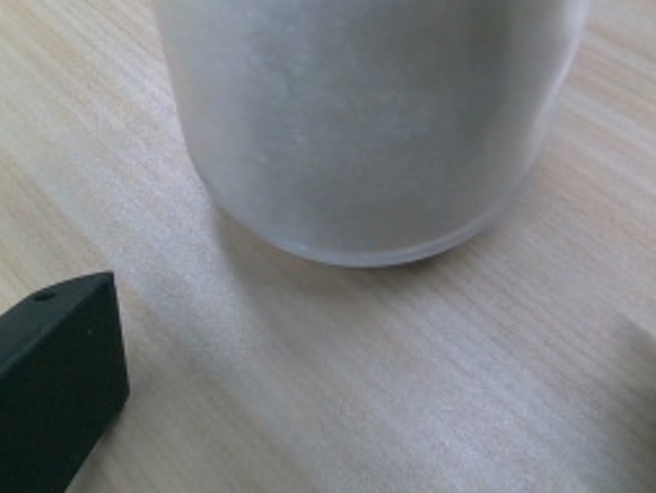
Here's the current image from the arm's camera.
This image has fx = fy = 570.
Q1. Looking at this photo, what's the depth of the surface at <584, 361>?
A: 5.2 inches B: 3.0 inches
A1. A

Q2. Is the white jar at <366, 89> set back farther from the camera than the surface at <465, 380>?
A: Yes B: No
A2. B

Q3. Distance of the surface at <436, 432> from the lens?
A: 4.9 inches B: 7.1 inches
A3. A

